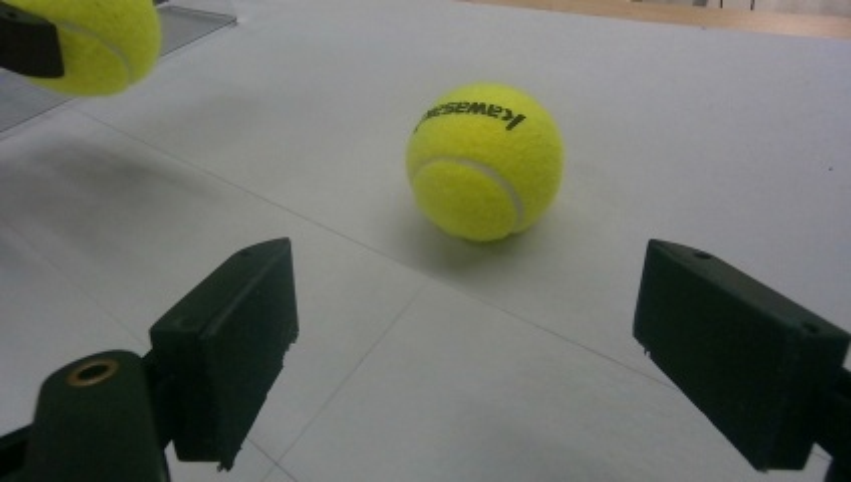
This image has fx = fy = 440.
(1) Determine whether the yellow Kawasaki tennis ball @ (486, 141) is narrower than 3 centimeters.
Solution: no
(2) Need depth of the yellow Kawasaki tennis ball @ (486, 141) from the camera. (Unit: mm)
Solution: 159
